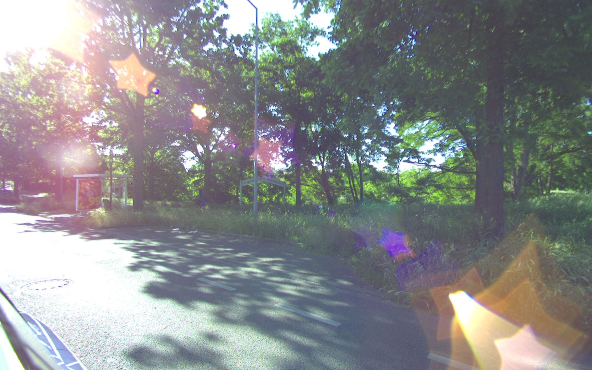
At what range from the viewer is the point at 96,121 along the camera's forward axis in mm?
26181

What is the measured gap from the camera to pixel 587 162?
3539 cm

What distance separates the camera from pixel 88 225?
13.3 m

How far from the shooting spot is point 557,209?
11013mm

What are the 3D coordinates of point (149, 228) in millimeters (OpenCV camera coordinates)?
(-5760, 1764, 12467)

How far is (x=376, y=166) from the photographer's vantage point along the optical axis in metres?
21.6

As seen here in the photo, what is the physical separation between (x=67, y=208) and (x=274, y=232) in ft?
66.9

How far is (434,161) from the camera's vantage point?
25.6 metres

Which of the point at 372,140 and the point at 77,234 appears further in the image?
the point at 372,140

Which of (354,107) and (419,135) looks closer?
(354,107)

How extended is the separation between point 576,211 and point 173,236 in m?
14.3

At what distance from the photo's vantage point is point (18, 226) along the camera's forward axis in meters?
13.9

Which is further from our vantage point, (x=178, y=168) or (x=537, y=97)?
(x=178, y=168)

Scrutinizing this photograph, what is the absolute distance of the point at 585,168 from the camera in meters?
42.3

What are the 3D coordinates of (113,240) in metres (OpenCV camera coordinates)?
(-5.83, 1.78, 10.07)

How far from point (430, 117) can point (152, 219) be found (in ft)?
65.0

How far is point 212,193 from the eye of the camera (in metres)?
26.8

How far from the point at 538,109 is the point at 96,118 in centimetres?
3056

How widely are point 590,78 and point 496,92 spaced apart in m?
1.35

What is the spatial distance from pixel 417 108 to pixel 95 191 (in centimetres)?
1906

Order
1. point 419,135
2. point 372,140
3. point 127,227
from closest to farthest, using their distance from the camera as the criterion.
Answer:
point 127,227
point 372,140
point 419,135

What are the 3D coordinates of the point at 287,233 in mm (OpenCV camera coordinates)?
(-124, 1385, 8788)

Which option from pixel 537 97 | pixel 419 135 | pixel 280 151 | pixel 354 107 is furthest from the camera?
pixel 419 135
